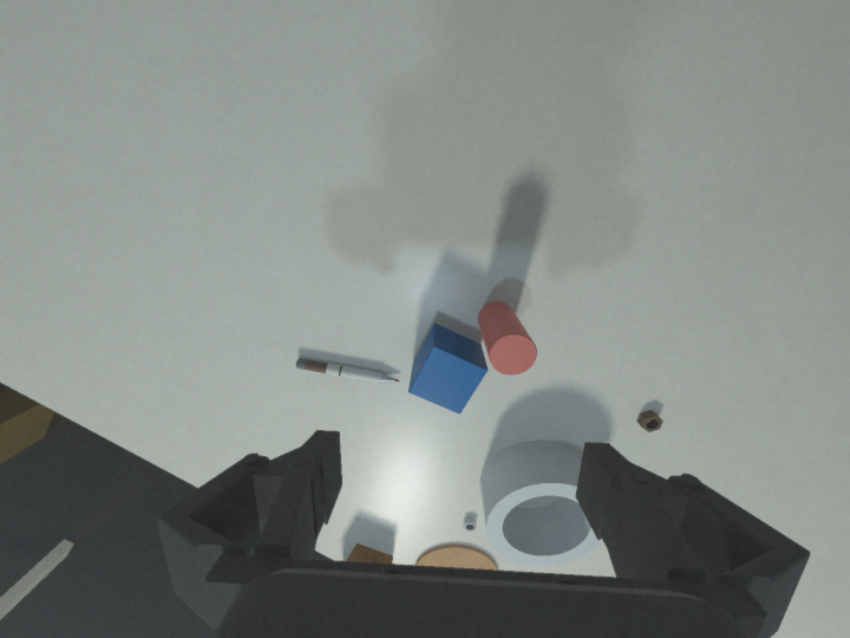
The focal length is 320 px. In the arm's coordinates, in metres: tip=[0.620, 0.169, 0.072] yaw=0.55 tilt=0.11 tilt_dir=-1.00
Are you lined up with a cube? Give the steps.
Cube: at (448, 369)
Going straight down, the gripper lands at: (448, 316)
Gap right in the image ≈ -0.001 m
Gap up in the image ≈ -0.024 m
Image right, in the arm's axes = (cos(yaw), sin(yaw)) = (cos(0.55), sin(0.55)) = (0.853, 0.523)
Image up, in the arm's axes = (-sin(yaw), cos(yaw)) = (-0.523, 0.853)
Move = gap right * image right + gap up * image up = -0.001 * (0.853, 0.523) + (-0.024) * (-0.523, 0.853) = (0.012, -0.021) m
New position = tip + move = (0.620, 0.169) + (0.012, -0.021) = (0.632, 0.148) m
Length of the move = sqrt(0.012^2 + (-0.021)^2) = 0.024 m
Lined up (within 0.02 m)? 0.024 >= 0.02, so no
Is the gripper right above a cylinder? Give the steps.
Cylinder: at (505, 339)
Going straight down, the gripper lands at: (448, 316)
Gap right in the image ≈ 0.033 m
Gap up in the image ≈ 0.010 m, after correcting for the viewing angle (in raw pixels, the point is below the landing spot)
Image right, in the arm's axes = (cos(yaw), sin(yaw)) = (cos(0.55), sin(0.55)) = (0.853, 0.523)
Image up, in the arm's axes = (-sin(yaw), cos(yaw)) = (-0.523, 0.853)
Move = gap right * image right + gap up * image up = 0.033 * (0.853, 0.523) + 0.010 * (-0.523, 0.853) = (0.023, 0.026) m
New position = tip + move = (0.620, 0.169) + (0.023, 0.026) = (0.643, 0.195) m
Length of the move = sqrt(0.023^2 + 0.026^2) = 0.035 m
Lined up (within 0.02 m)? 0.035 >= 0.02, so no
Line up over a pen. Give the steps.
Pen: at (344, 371)
Going straight down, the gripper lands at: (448, 316)
Gap right in the image ≈ -0.089 m
Gap up in the image ≈ -0.051 m
Image right, in the arm's axes = (cos(yaw), sin(yaw)) = (cos(0.55), sin(0.55)) = (0.853, 0.523)
Image up, in the arm's axes = (-sin(yaw), cos(yaw)) = (-0.523, 0.853)
Move = gap right * image right + gap up * image up = -0.089 * (0.853, 0.523) + (-0.051) * (-0.523, 0.853) = (-0.049, -0.090) m
New position = tip + move = (0.620, 0.169) + (-0.049, -0.090) = (0.571, 0.079) m
Length of the move = sqrt((-0.049)^2 + (-0.090)^2) = 0.102 m
Lined up to begin with (within 0.02 m)? 0.102 >= 0.02, so no
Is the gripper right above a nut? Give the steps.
Nut: at (651, 424)
Going straight down, the gripper lands at: (448, 316)
Gap right in the image ≈ 0.187 m
Gap up in the image ≈ -0.099 m
Image right, in the arm's axes = (cos(yaw), sin(yaw)) = (cos(0.55), sin(0.55)) = (0.853, 0.523)
Image up, in the arm's axes = (-sin(yaw), cos(yaw)) = (-0.523, 0.853)
Move = gap right * image right + gap up * image up = 0.187 * (0.853, 0.523) + (-0.099) * (-0.523, 0.853) = (0.211, 0.013) m
New position = tip + move = (0.620, 0.169) + (0.211, 0.013) = (0.831, 0.182) m
Length of the move = sqrt(0.211^2 + 0.013^2) = 0.211 m
Lined up (within 0.02 m)? 0.211 >= 0.02, so no
